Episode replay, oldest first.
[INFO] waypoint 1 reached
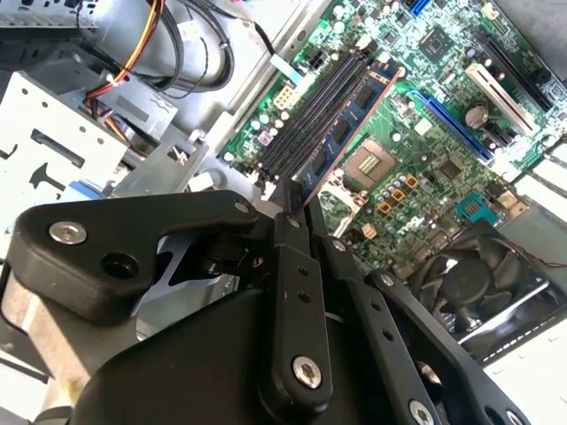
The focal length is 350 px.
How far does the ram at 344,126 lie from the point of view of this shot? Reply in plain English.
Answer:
About 14.4 centimeters from the camera.
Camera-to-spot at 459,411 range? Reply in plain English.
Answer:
About 7.9 centimeters from the camera.
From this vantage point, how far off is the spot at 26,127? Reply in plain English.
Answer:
Close to 18.1 centimeters.
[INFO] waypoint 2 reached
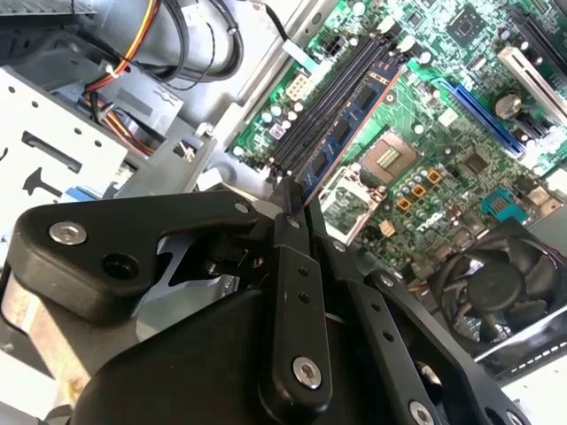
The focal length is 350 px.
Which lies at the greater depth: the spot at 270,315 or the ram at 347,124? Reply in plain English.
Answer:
The ram at 347,124 is the more distant one.
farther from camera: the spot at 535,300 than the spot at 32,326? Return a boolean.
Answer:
true
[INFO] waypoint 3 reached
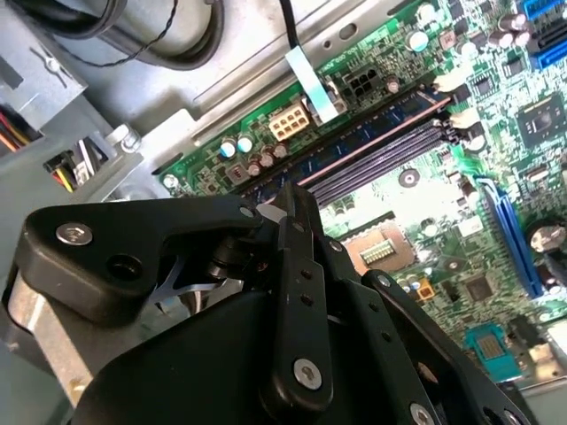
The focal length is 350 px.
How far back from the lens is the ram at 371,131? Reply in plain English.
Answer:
Close to 16.3 centimeters.
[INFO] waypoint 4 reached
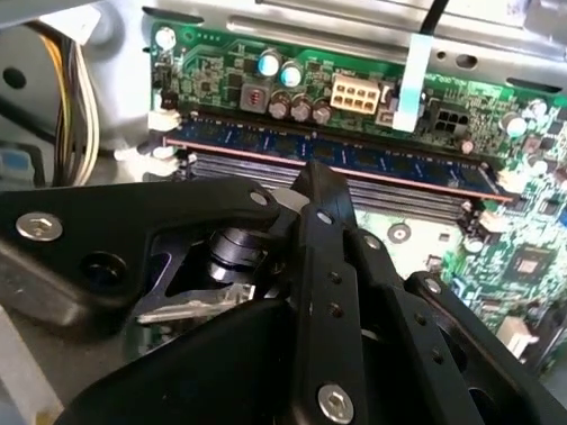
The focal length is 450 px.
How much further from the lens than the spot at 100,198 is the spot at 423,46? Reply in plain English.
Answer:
It's 7.6 centimeters farther away.
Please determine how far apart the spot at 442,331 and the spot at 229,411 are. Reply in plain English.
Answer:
Straight line: 6.2 centimeters.
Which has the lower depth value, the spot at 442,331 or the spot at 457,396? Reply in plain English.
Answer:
The spot at 457,396, by the look of it.
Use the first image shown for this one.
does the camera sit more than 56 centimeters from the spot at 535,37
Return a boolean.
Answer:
false
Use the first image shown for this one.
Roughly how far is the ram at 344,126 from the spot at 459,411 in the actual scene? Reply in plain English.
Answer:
Straight line: 10.4 centimeters.
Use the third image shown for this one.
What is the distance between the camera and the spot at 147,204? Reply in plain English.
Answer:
9.0 centimeters, roughly.
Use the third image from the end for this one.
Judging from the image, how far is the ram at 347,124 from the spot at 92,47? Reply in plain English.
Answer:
My estimate is 20.3 centimeters.
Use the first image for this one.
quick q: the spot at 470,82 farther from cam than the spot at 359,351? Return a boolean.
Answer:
true
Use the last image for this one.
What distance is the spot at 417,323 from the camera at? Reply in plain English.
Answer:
Roughly 8.8 centimeters from the viewpoint.
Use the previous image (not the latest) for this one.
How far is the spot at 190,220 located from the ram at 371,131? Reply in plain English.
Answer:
~10.5 centimeters
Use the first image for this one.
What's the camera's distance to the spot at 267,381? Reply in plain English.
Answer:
Close to 6.0 centimeters.
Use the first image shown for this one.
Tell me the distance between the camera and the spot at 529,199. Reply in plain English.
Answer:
32.4 centimeters or so.
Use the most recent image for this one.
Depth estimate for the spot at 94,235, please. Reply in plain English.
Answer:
Close to 7.5 centimeters.
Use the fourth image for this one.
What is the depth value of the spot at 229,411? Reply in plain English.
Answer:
6.3 centimeters from the camera.
